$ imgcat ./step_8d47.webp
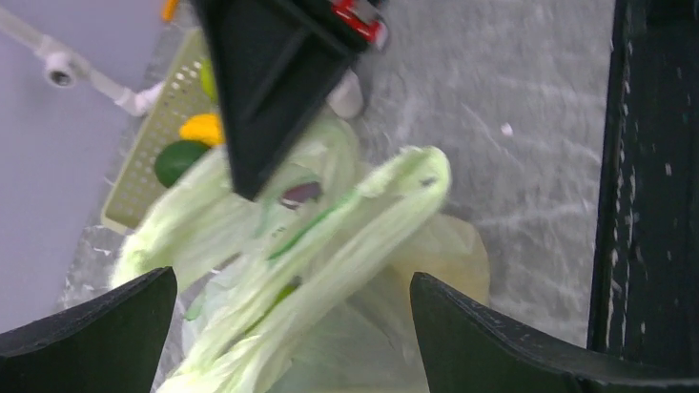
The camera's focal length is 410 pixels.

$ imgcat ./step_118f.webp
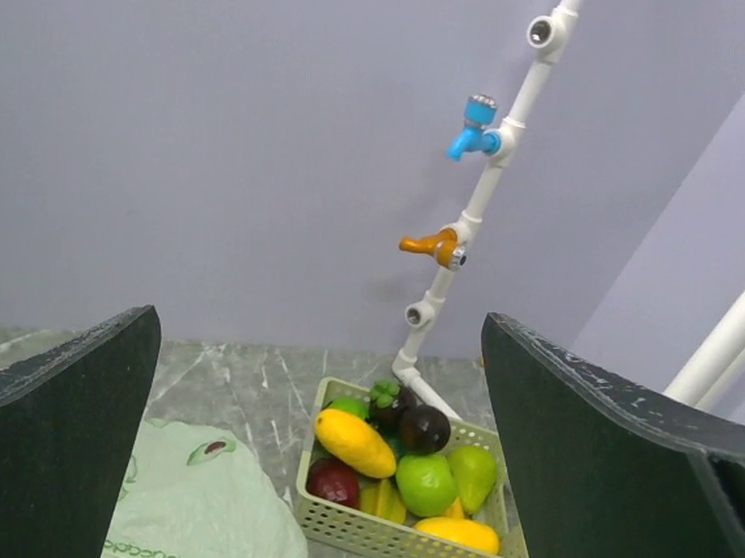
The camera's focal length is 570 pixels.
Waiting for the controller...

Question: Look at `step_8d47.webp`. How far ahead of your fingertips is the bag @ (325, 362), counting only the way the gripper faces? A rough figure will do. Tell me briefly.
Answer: 2 centimeters.

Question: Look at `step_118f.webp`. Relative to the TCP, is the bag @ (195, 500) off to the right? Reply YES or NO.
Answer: NO

